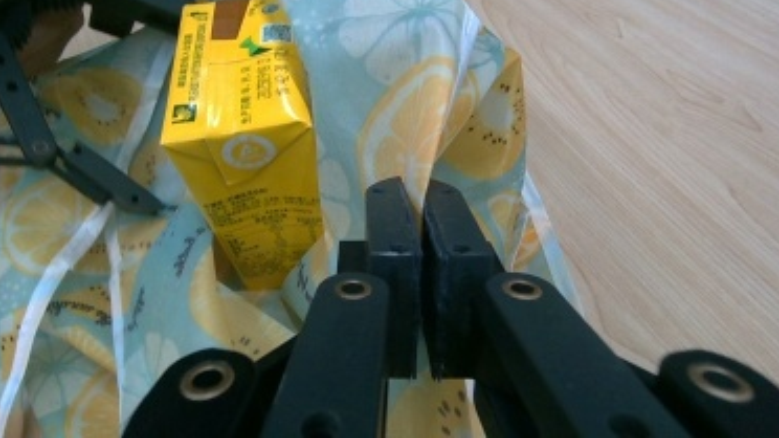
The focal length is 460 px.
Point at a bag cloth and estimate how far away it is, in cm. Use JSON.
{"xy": [114, 296], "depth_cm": 19.2}
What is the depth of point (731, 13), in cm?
31.5
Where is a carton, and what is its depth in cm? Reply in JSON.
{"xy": [235, 133], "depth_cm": 11.9}
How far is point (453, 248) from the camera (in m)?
0.079
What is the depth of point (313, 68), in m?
0.119
